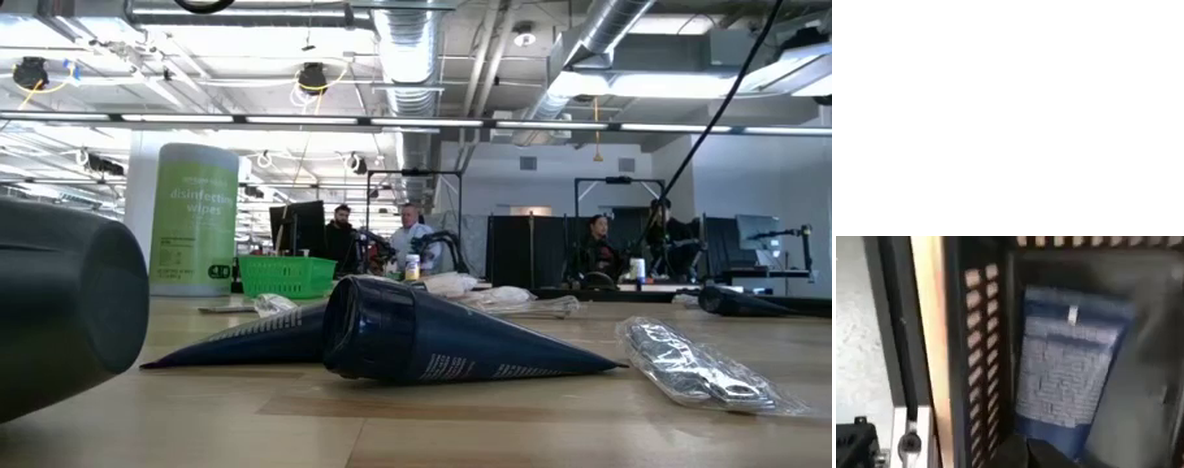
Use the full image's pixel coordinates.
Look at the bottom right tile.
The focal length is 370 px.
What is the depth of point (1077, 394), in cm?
15.4
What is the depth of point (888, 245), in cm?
15.8
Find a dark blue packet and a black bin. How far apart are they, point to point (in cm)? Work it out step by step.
Dark blue packet: pixel (1064, 374), depth ≈ 15.3 cm
Black bin: pixel (990, 351), depth ≈ 15.0 cm
Gap in the image plane ≈ 3.2 cm
Depth gap = 15.3 - 15.0 = 0.3 cm
Straight-line distance = √(gap in the image plane² + depth gap²) = √(3.2² + 0.3²) = 3.2 cm
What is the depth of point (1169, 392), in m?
0.167
